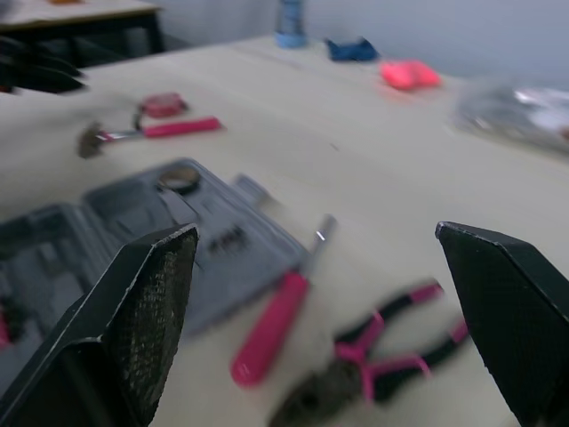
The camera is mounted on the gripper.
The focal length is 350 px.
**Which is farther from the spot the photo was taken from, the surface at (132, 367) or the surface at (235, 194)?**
the surface at (235, 194)

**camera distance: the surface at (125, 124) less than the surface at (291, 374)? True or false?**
false

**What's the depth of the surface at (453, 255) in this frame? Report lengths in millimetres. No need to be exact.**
approx. 94 mm

